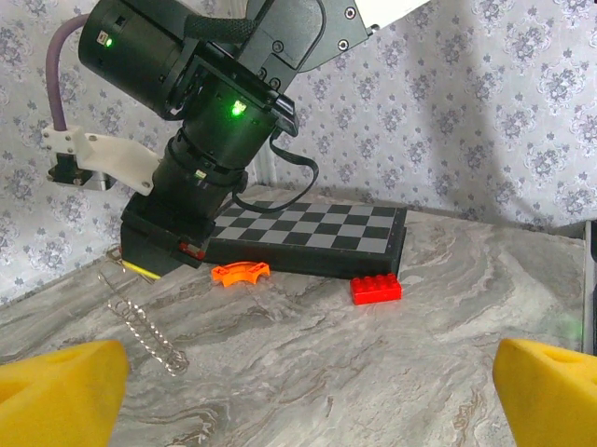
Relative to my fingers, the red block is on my right.
